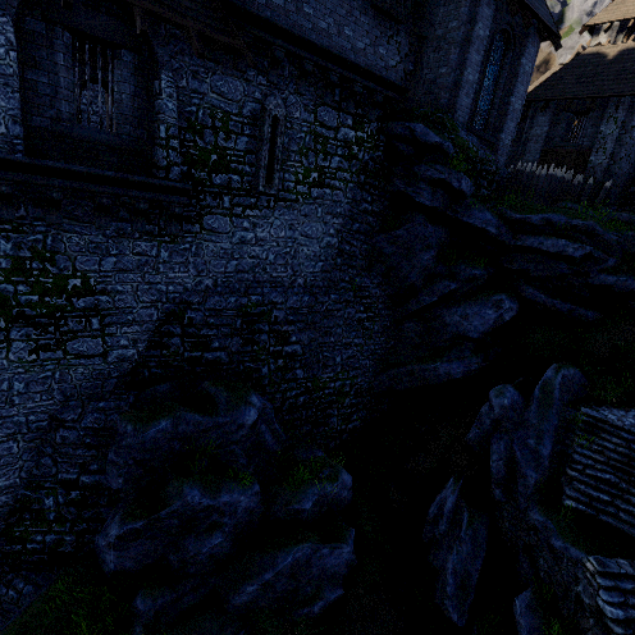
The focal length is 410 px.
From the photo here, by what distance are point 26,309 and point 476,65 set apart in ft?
58.5

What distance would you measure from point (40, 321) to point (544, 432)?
15715 mm

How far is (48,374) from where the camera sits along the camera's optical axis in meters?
11.0

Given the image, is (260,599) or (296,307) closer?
(260,599)

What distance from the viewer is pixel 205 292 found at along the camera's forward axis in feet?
42.6

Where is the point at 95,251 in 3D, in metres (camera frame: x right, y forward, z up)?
(-5.63, 10.88, 1.62)

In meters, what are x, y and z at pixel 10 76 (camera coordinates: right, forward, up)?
(-6.11, 8.94, 4.78)

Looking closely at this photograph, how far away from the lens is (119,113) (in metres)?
10.8

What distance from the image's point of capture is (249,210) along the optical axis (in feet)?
43.0

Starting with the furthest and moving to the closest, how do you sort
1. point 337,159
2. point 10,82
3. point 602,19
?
point 602,19 > point 337,159 > point 10,82

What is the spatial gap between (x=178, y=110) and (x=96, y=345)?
21.5 ft

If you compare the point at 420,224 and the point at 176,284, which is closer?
the point at 176,284

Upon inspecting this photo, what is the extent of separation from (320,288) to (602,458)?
11374 millimetres

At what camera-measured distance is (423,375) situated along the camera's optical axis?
17.3 meters

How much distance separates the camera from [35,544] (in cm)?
1142

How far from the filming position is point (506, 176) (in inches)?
813

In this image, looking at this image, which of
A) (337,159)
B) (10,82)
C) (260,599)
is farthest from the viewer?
(337,159)

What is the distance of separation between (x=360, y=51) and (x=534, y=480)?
14.8 metres

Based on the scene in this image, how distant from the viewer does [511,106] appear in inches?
751

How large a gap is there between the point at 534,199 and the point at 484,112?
16.3 ft

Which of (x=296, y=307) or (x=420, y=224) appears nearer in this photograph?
(x=296, y=307)

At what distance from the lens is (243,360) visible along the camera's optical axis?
1395cm

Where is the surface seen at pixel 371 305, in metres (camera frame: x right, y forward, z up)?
(2.31, 17.11, 0.44)
